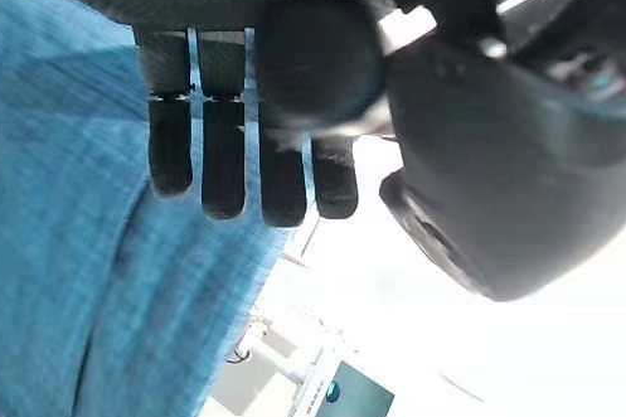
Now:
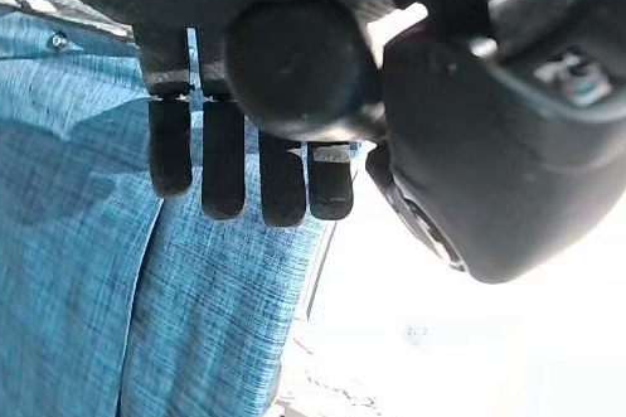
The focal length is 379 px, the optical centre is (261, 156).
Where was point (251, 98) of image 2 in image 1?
on the gripper
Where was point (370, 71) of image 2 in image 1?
on the gripper
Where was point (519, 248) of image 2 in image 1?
on the gripper
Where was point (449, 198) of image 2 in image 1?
on the gripper
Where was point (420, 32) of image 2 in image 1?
on the gripper
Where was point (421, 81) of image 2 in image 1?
on the gripper
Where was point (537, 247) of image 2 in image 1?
on the gripper
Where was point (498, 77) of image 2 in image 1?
on the gripper
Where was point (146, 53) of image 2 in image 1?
on the gripper
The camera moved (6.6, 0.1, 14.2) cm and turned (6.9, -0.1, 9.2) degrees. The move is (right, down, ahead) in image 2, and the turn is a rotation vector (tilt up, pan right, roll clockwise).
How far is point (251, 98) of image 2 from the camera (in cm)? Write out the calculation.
Match in image 1: it moves with the camera, so can't triangulate
Estimated depth ≈ 7.2 cm
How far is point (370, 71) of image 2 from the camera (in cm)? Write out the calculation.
Match in image 1: it moves with the camera, so can't triangulate
Estimated depth ≈ 6.8 cm
